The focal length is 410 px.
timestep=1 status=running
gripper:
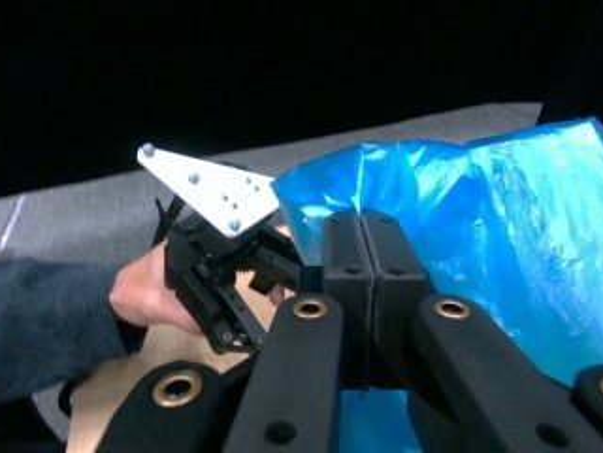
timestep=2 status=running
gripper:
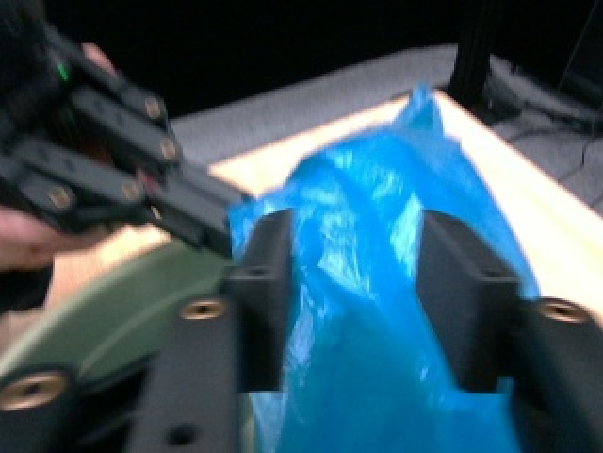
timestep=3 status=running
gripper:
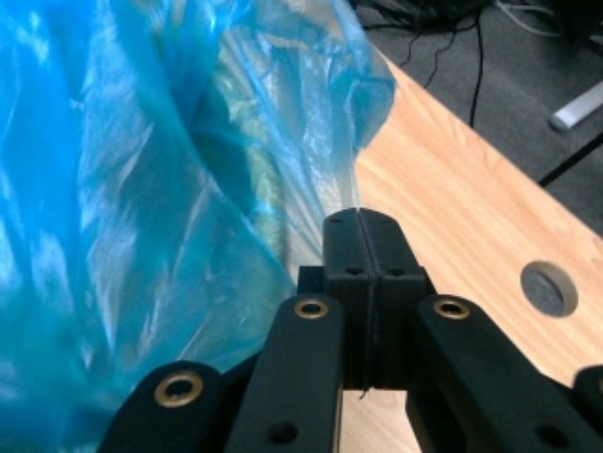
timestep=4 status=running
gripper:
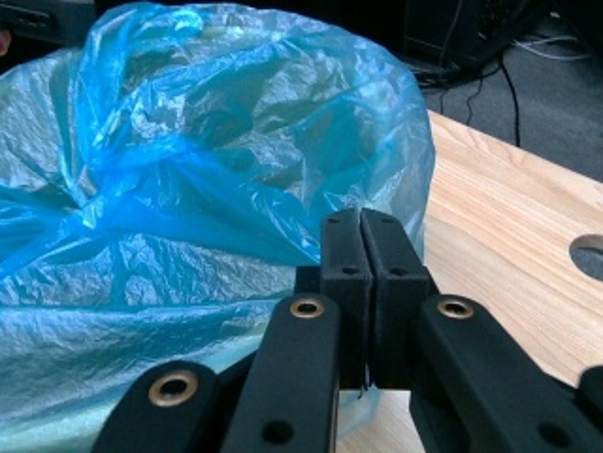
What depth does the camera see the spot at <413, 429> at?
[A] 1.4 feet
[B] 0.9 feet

[B]

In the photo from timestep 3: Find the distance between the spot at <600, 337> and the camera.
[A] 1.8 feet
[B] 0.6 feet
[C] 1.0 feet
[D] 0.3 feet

[C]

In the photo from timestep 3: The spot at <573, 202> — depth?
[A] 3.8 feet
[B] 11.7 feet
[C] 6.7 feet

[A]

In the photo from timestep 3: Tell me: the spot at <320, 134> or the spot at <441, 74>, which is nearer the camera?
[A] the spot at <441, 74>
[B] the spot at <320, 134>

[B]

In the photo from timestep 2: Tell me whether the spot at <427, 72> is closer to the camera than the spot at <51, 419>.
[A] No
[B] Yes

[A]

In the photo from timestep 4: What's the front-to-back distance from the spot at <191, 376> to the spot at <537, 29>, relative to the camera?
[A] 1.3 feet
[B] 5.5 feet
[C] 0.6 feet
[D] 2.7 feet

[B]

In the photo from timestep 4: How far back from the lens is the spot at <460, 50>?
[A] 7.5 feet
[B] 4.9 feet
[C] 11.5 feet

[B]

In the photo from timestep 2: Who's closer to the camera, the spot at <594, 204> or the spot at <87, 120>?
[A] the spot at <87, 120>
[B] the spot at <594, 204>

[A]

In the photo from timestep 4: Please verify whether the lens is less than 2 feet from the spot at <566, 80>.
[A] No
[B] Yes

[A]

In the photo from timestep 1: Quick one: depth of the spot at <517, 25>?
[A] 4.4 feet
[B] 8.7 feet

[A]

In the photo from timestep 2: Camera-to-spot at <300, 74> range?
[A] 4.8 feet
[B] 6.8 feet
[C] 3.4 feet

[A]

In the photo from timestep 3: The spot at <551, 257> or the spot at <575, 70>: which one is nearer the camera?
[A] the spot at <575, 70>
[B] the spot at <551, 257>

[B]

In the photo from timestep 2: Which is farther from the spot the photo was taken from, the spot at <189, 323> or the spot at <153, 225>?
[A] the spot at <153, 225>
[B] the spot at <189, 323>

[A]

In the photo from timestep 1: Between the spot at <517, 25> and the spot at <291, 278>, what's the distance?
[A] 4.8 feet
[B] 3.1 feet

[A]

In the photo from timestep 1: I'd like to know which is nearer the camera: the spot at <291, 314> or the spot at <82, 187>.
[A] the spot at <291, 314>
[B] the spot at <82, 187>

[A]

